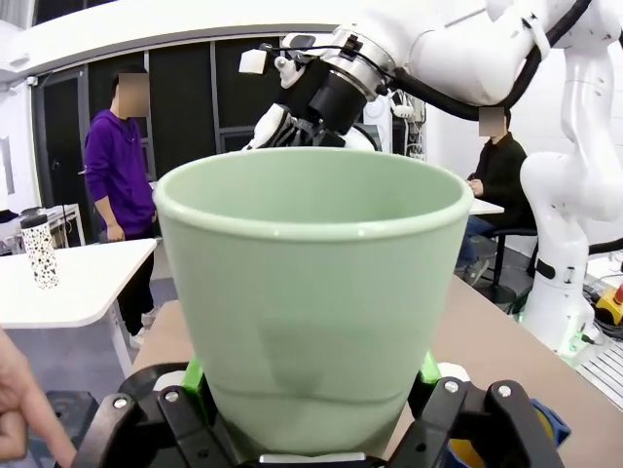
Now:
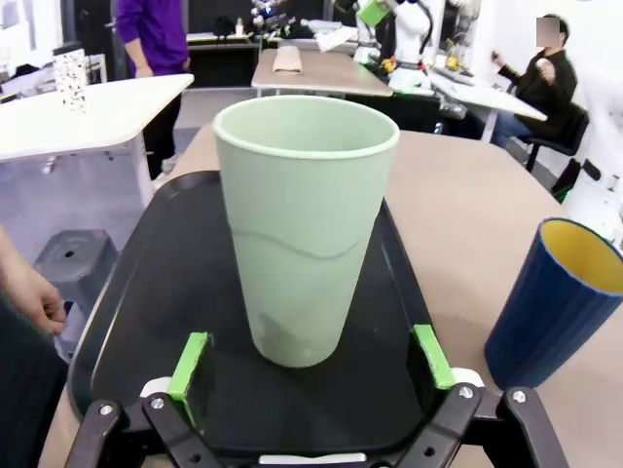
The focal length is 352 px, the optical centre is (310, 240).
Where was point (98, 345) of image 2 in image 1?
out of view
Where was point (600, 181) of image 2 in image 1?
[555, 278]
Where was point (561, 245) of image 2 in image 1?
hidden
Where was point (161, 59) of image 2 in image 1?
[129, 216]
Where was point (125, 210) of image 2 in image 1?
[110, 365]
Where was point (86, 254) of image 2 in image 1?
[74, 415]
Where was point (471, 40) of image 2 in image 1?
[423, 145]
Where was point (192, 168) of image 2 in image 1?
[154, 354]
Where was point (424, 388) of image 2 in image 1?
on the gripper
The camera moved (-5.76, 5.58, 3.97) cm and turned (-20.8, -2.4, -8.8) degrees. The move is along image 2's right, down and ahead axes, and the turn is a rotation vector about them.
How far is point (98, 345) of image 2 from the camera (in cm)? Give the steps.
In image 1: out of view, so can't triangulate
Estimated depth ~ 22.2 cm
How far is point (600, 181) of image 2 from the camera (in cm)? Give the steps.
In image 1: (555, 278)
Lens distortion: too large to triangulate
Estimated depth ~ 50.3 cm
